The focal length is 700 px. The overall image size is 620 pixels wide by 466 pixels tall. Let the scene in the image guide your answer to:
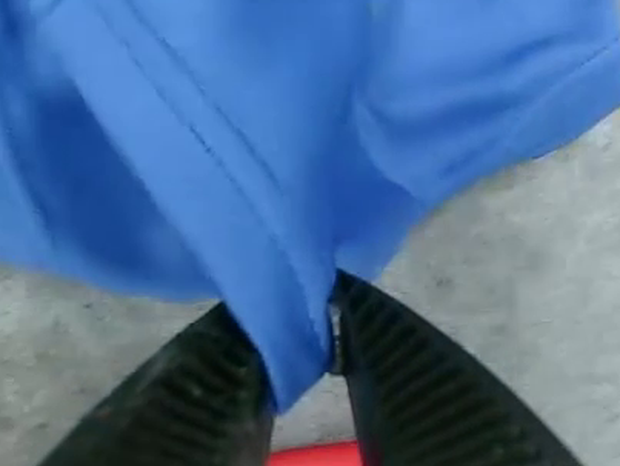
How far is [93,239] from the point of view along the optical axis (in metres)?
0.198

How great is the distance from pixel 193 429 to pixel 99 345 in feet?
0.478

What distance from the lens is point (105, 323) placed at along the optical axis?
0.231 meters

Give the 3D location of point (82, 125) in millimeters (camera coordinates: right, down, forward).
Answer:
(-60, -29, 190)

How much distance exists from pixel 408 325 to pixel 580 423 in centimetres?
24.4

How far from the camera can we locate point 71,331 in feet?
0.749

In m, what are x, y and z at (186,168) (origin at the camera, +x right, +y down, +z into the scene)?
(-0.023, -0.012, 0.133)

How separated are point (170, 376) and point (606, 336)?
0.259 m

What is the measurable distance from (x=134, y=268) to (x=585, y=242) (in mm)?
187

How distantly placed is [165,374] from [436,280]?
17.9cm

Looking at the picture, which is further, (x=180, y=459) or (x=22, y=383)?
(x=22, y=383)

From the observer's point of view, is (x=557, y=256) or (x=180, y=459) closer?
(x=180, y=459)

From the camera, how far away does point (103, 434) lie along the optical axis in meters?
0.094

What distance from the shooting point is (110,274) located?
203 mm

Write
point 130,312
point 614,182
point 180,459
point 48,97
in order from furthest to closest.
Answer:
1. point 614,182
2. point 130,312
3. point 48,97
4. point 180,459

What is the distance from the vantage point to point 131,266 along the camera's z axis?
0.667 feet

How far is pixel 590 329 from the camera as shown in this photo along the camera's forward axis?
1.003 ft

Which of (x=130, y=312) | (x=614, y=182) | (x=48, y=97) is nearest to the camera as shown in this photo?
(x=48, y=97)

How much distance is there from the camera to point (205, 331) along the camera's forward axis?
117mm

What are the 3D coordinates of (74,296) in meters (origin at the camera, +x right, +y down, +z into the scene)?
(-0.072, 0.019, 0.225)

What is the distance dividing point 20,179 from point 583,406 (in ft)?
0.846

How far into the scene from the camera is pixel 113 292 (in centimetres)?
22.9
